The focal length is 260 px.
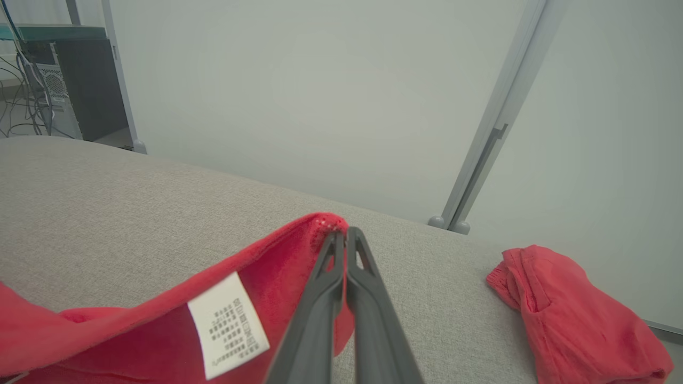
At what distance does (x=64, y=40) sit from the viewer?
1090 millimetres

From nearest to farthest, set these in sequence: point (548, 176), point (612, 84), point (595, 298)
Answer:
point (595, 298)
point (612, 84)
point (548, 176)

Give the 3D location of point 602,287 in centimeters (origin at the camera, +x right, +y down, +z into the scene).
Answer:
(73.9, 21.1, 71.1)

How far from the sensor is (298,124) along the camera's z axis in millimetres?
676

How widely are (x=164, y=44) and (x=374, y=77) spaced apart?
1.778 ft

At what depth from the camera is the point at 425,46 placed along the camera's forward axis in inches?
21.06

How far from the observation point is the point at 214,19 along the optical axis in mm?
598

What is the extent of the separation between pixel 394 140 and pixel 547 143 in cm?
33.4

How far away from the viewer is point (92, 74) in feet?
4.184

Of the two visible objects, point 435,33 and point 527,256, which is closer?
point 527,256

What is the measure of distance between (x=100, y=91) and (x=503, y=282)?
1.932 m

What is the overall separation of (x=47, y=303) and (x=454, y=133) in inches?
27.19

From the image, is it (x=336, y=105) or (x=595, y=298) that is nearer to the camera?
(x=595, y=298)

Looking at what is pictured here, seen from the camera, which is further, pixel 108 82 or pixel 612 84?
pixel 108 82

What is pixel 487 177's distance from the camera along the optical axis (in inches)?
25.06

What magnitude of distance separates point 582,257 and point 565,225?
118mm

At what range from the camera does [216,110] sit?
71.1 centimetres

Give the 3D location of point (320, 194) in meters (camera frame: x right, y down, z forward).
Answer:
(-0.059, -0.054, 0.763)

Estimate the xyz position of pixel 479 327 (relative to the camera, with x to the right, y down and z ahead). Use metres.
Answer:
(0.138, 0.114, 0.258)

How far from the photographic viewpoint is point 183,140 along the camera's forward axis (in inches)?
30.83

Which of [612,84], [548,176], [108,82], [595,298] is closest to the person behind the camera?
[595,298]

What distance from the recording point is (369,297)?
2.83 inches

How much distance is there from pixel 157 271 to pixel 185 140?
66.7 centimetres
